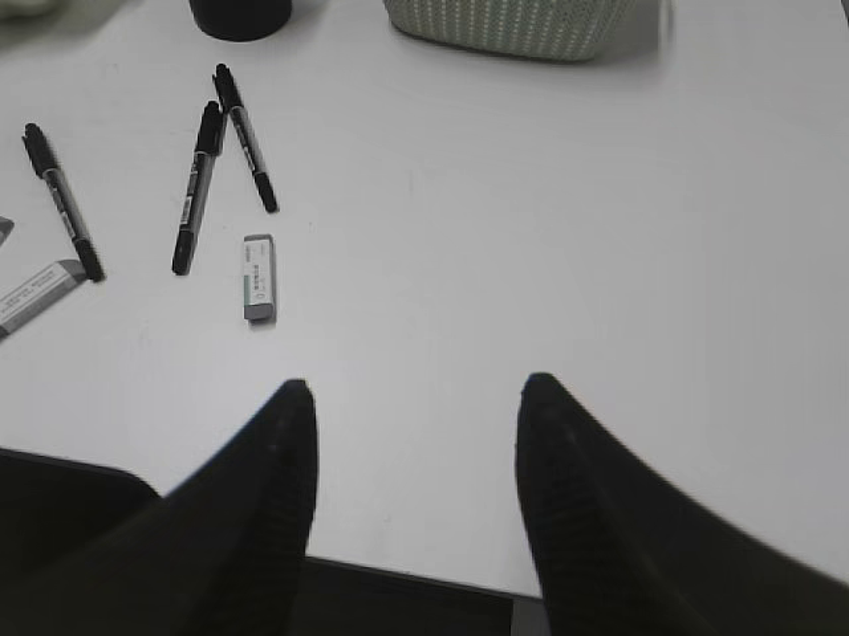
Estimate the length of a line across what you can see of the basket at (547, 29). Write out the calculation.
Actual size ≈ 15.2 cm
Opposite edges: (401, 30), (614, 30)
Apparent size = 614 - 401 = 213 px
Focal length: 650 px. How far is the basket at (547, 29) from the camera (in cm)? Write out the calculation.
Distance = focal length · actual size / apparent size = 650 · 15.2 / 213 = 46.4 cm
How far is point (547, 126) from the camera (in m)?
0.444
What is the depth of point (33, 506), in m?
0.306
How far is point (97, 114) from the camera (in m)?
0.436
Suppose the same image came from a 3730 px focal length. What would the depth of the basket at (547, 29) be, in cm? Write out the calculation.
Distance = focal length · actual size / apparent size = 3730 · 15.2 / 213 = 266.2 cm
